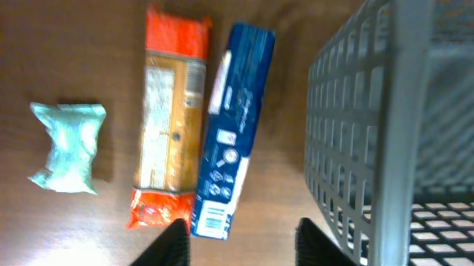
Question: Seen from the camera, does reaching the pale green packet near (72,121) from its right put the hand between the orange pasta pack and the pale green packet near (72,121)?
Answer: Yes.

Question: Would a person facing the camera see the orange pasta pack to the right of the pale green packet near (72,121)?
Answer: No.

